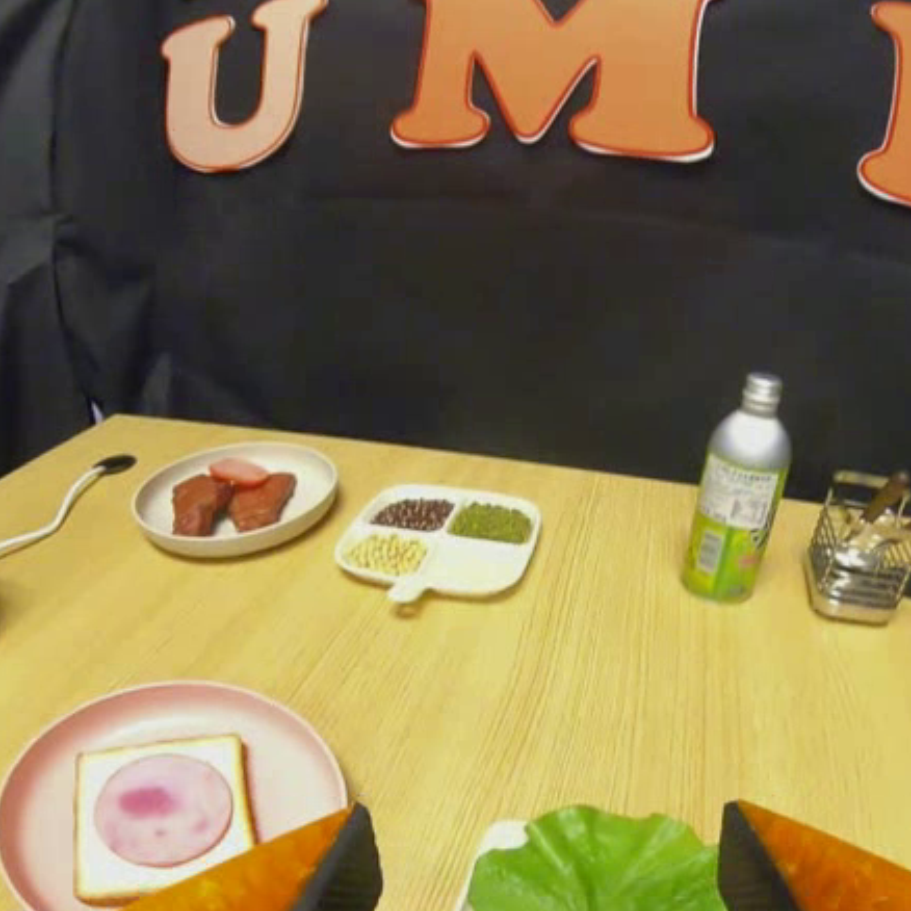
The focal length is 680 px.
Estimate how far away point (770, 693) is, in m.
0.436
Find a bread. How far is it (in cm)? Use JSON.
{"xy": [165, 791], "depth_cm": 29.2}
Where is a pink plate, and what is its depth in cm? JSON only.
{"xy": [181, 708], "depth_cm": 35.8}
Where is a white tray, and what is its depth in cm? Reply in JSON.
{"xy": [469, 568], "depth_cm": 53.9}
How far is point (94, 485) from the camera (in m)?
0.654
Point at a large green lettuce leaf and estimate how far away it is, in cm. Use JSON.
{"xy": [597, 905], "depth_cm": 17.5}
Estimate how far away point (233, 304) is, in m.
0.866
